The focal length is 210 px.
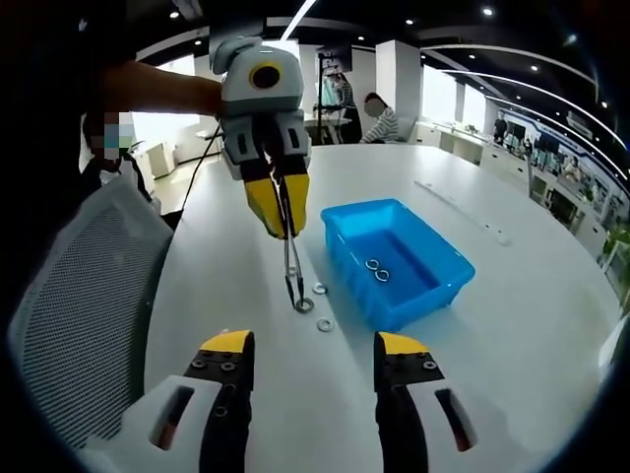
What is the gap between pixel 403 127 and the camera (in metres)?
1.953

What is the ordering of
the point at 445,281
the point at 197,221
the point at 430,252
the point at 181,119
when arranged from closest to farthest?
the point at 445,281
the point at 430,252
the point at 197,221
the point at 181,119

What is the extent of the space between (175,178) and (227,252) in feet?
11.944

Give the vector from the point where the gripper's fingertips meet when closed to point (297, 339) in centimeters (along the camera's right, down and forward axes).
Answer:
(-2.2, 3.1, 5.5)

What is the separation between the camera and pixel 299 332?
0.186 meters

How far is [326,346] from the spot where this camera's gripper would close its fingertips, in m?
0.060

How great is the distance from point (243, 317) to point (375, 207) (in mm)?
223

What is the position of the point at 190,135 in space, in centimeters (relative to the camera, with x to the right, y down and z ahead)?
(-258.6, -216.5, 329.4)

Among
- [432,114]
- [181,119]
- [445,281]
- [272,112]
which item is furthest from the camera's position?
[432,114]

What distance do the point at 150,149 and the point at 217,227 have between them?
158.71 inches

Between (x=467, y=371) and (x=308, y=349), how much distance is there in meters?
0.161

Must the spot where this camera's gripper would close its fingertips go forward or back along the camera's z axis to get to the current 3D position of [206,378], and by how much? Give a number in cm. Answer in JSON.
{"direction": "back", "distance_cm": 6.4}

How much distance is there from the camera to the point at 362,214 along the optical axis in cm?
28.5

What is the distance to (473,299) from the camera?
0.201m

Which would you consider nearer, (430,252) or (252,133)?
(252,133)

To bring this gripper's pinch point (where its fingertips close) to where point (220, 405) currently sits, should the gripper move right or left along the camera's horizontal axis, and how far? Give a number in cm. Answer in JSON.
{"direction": "left", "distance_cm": 3.6}

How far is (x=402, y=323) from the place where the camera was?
171 millimetres

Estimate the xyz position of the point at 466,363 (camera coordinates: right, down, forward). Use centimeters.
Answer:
(14.8, 12.1, 14.0)

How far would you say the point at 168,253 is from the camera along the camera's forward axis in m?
0.277

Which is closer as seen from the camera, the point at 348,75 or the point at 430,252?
the point at 430,252

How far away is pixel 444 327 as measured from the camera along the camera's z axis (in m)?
0.178

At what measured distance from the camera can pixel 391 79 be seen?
296.4cm

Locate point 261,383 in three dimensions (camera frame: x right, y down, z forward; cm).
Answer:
(-4.7, 12.2, 14.3)

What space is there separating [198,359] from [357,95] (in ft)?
15.142

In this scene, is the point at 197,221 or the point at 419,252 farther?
the point at 197,221

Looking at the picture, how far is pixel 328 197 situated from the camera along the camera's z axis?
1.351 feet

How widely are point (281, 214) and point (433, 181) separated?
523mm
